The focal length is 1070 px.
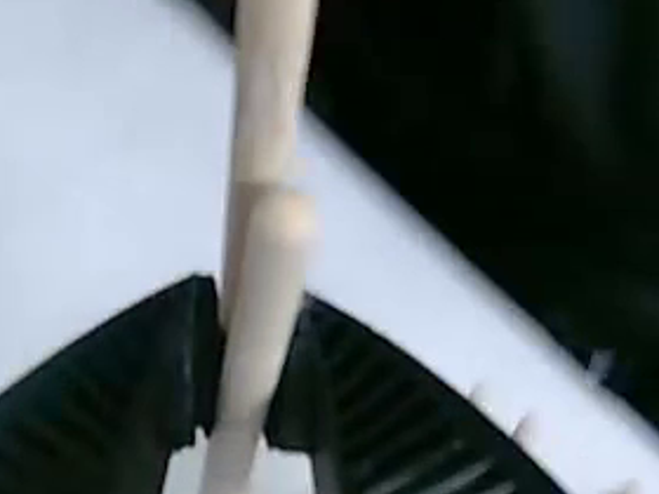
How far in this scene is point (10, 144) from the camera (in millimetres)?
475

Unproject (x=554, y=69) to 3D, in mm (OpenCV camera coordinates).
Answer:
(140, -111, 669)

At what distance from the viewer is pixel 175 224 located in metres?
0.479

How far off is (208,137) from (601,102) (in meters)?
0.272

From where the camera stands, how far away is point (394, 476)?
0.332 feet

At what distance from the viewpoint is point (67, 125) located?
1.607ft

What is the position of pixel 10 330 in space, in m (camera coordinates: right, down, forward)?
(-0.128, 0.033, 0.428)

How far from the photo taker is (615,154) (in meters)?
0.674

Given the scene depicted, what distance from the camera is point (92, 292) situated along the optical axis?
44.8 cm

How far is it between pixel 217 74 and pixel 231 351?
0.422 metres

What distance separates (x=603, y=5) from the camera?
0.631 meters

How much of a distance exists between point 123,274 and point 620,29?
340mm

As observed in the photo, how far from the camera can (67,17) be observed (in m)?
0.525

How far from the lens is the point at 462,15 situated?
70.8 cm

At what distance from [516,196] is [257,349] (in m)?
0.631

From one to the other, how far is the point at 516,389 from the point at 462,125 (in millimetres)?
290

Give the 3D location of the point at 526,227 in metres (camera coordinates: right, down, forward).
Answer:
(0.135, -0.014, 0.745)

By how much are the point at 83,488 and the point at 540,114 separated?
626mm
